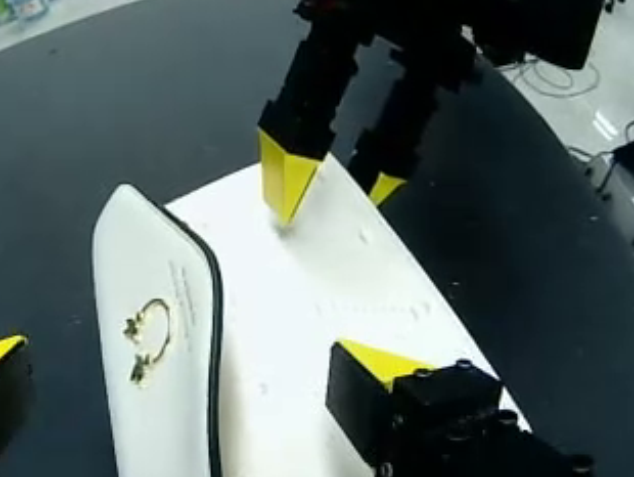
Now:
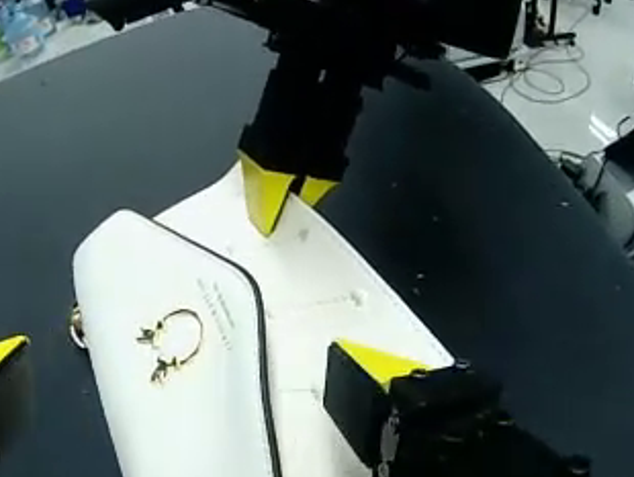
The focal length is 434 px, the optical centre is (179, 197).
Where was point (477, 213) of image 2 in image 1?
[511, 221]
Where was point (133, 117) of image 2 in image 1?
[154, 92]
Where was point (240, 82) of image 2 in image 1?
[267, 62]
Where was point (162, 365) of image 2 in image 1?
moved
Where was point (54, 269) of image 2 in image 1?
[66, 246]
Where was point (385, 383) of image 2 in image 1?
on the gripper
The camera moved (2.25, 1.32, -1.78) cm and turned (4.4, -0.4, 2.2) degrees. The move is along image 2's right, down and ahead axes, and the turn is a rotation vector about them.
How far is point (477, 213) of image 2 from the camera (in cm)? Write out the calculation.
Same point in image 1: (511, 221)
Lens distortion: too large to triangulate
Estimated depth ≈ 23.2 cm
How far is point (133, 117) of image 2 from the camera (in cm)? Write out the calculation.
Same point in image 1: (154, 92)
Lens distortion: small
With the camera's turn undone = (154, 92) rotated by (-4.4, 0.4, -2.2) degrees = (154, 128)
Parallax in x = 154 - 133 = 21 px
Pixels from centre = 154 - 179 = -25 px
Depth = (focal length × move right - pixels from centre × move ahead) / parallax = (434 × 2.25 - (-25) × (-1.78)) / 21 = (976.5 - 44.5) / 21 = 932 / 21 = 44.4 cm
